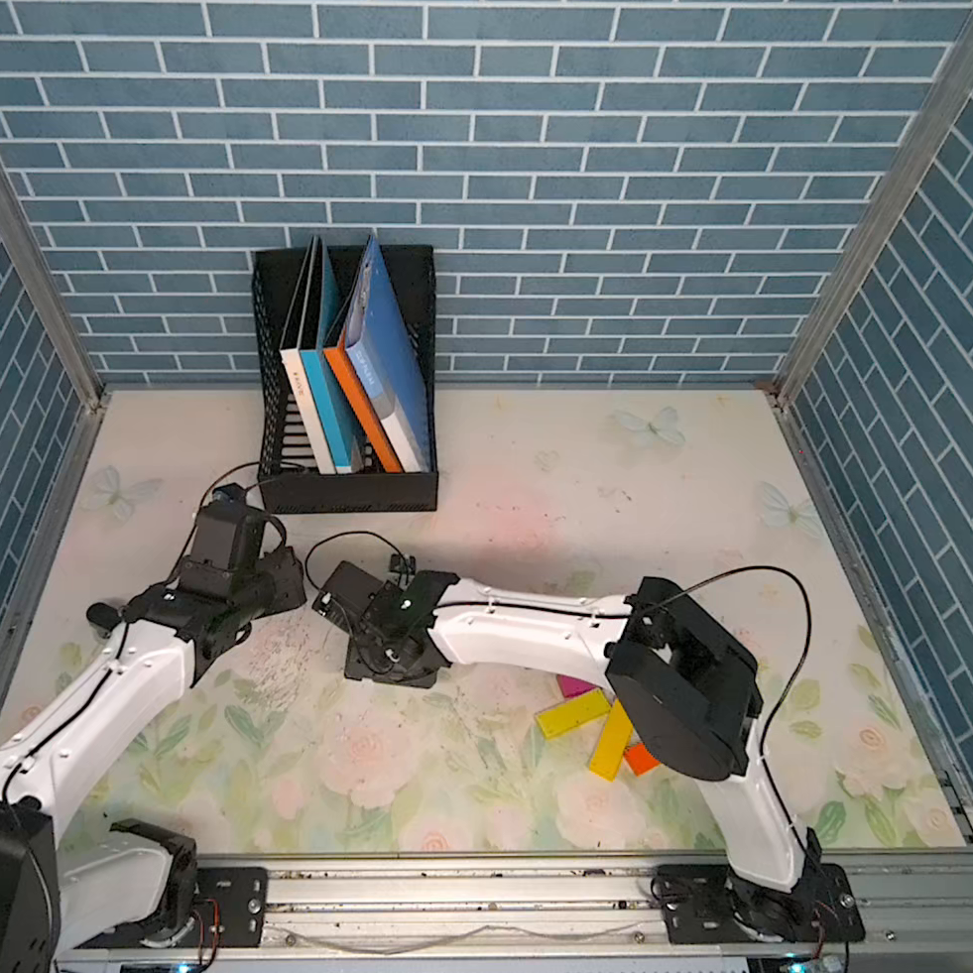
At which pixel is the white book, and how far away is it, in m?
(297, 367), 0.862 m
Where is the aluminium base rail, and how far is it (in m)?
(527, 904), 0.769 m
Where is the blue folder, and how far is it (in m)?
(381, 358), 0.903 m
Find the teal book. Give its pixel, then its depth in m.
(329, 391), 0.898 m
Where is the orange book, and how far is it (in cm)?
(389, 464), 101.3 cm
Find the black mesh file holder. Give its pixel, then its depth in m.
(287, 474), 1.124 m
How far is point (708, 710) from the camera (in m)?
0.52
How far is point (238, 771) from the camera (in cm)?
84.8
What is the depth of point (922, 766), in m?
0.86
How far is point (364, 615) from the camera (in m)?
0.71
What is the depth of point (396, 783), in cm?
83.8
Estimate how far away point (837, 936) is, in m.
0.74
